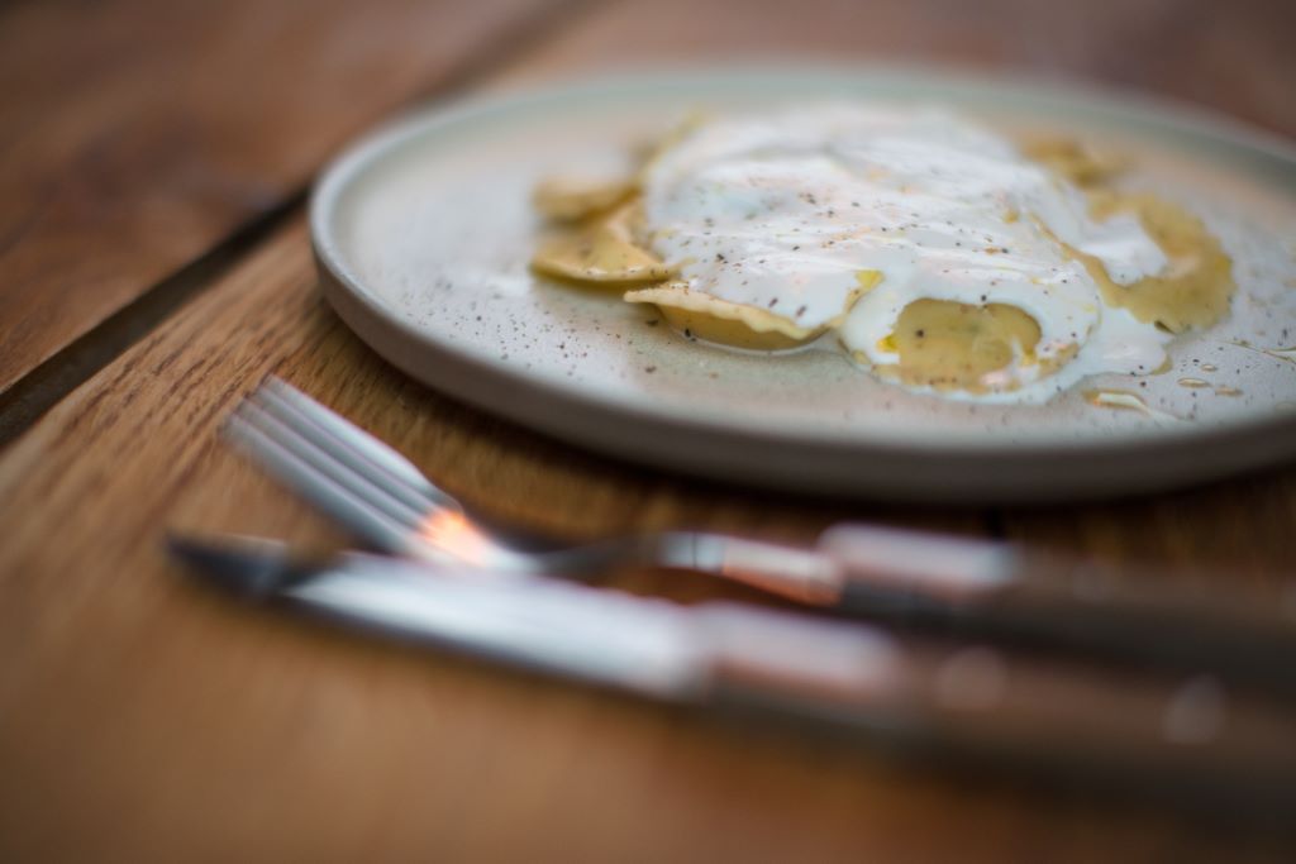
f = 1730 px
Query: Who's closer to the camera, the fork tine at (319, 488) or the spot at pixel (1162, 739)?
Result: The spot at pixel (1162, 739) sits closer.
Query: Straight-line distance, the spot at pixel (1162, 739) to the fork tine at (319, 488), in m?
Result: ~0.149 meters
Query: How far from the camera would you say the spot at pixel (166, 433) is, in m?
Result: 0.332 meters.
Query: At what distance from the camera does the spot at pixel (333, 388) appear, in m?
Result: 0.348 meters, roughly.
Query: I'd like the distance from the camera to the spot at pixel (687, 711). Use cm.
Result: About 27.2 centimeters from the camera.
